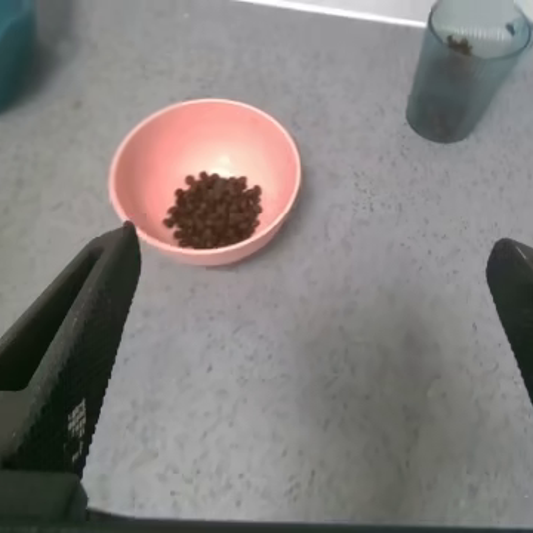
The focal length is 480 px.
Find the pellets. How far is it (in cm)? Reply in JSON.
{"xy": [215, 210], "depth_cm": 42.4}
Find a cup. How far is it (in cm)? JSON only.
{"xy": [465, 67], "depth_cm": 39.2}
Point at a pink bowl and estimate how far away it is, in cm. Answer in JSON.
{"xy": [203, 141], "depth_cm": 43.0}
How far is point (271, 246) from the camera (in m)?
0.426
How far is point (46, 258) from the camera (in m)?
0.421
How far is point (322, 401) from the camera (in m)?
0.365
